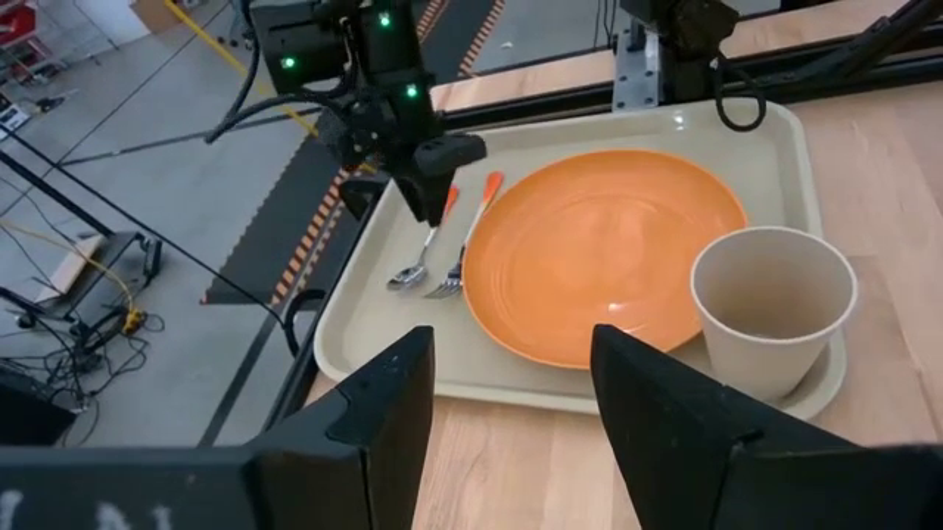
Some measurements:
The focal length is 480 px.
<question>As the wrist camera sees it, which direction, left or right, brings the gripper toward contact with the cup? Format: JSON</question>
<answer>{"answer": "right"}</answer>
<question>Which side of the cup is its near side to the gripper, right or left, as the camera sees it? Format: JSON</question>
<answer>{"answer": "left"}</answer>
